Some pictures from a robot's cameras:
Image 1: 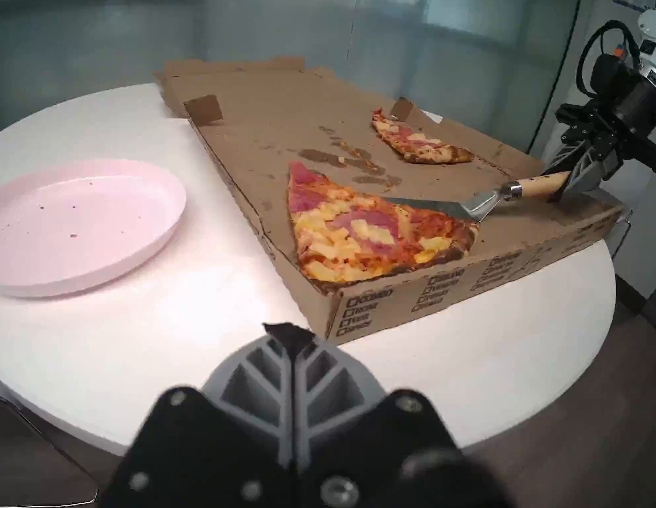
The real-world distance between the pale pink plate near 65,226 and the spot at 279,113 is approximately 42.1 centimeters.
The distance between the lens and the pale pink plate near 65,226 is 22.3 centimeters.
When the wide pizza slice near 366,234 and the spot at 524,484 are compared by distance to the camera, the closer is the wide pizza slice near 366,234.
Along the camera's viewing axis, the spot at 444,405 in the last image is 16.9 centimeters out.
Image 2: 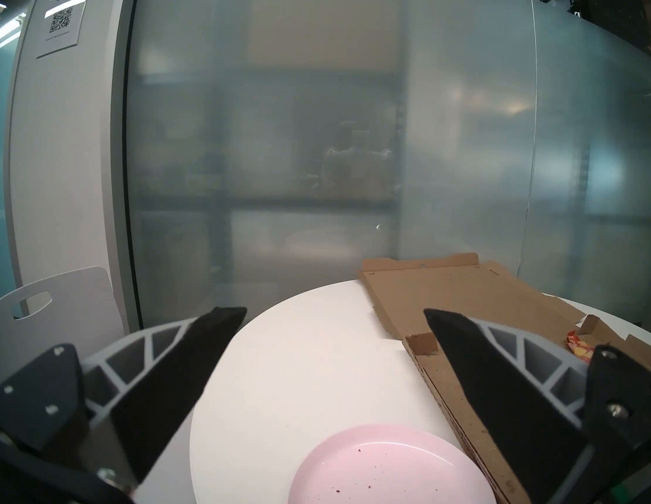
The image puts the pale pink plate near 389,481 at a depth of 25.4 centimeters.
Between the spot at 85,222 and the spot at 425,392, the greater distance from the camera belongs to the spot at 85,222.
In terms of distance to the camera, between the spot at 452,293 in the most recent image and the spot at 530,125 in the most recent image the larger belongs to the spot at 530,125 in the most recent image.
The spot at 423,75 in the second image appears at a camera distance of 80.6 centimeters.
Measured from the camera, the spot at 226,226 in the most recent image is 93.1 centimeters away.
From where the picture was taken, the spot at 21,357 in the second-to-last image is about 13.7 centimeters away.
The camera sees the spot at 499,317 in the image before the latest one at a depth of 23.3 centimeters.
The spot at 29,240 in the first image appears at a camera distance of 20.2 centimeters.
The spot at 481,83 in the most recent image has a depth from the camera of 80.4 centimeters.
